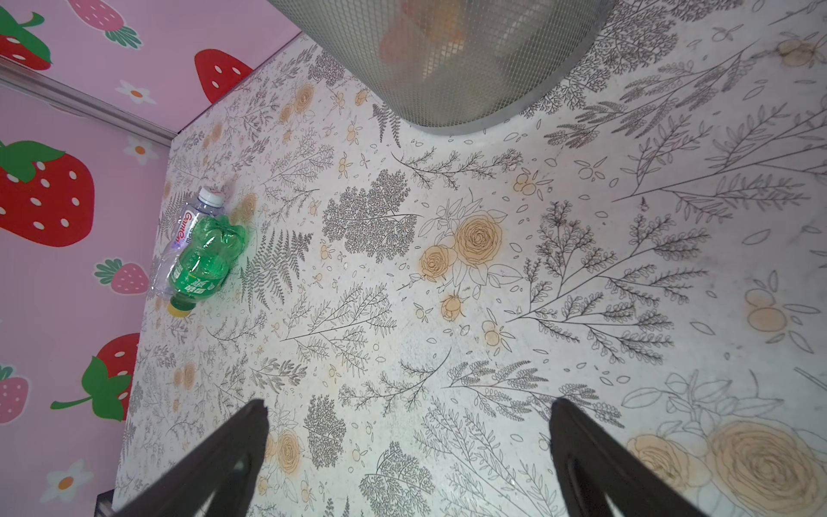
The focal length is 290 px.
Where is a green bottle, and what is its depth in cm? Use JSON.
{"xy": [208, 259], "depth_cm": 39.3}
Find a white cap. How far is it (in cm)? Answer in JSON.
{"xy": [213, 198], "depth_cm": 44.1}
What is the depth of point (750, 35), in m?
0.165
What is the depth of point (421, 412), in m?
0.236
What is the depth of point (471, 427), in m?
0.212
